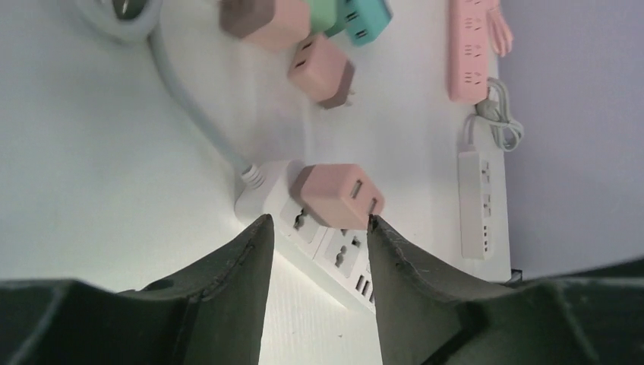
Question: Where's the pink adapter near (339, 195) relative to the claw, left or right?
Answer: right

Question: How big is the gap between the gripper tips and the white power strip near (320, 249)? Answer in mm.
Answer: 85 millimeters

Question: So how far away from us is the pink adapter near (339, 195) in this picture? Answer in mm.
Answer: 181 millimeters

